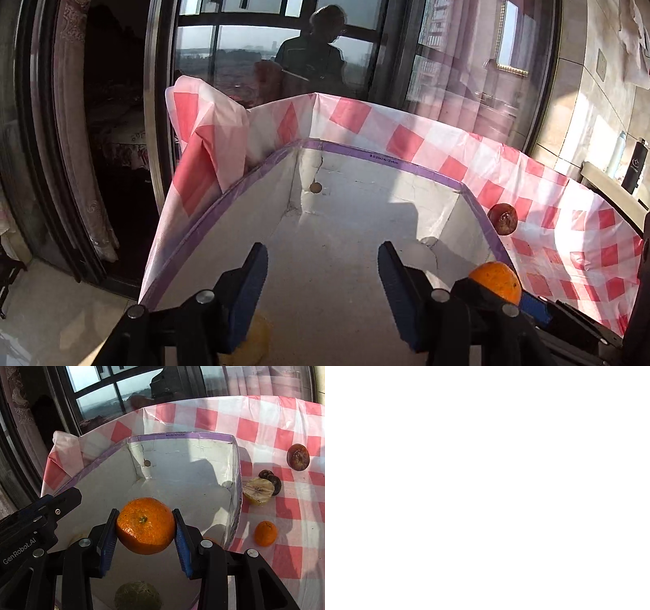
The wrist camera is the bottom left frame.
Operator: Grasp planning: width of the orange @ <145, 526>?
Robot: roughly 4.0 centimeters
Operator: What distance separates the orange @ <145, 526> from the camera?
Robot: roughly 9.4 centimeters
